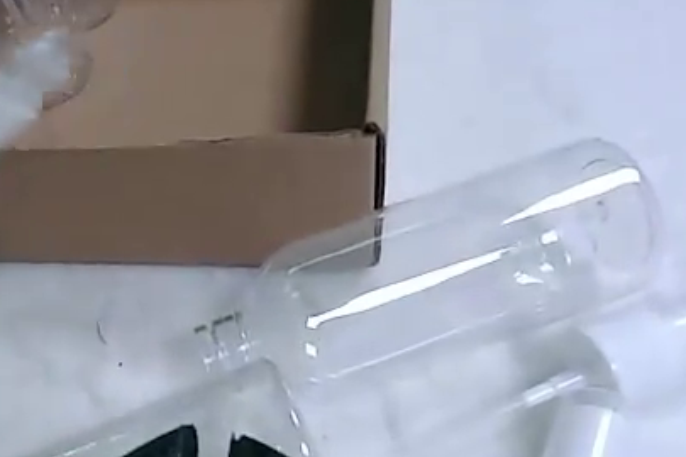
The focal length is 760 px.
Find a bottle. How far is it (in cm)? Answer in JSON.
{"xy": [542, 241], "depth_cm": 22.6}
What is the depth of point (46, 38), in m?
0.280
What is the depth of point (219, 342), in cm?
21.8
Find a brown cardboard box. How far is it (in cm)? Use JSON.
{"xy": [256, 60], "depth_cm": 27.8}
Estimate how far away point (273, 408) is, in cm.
20.5
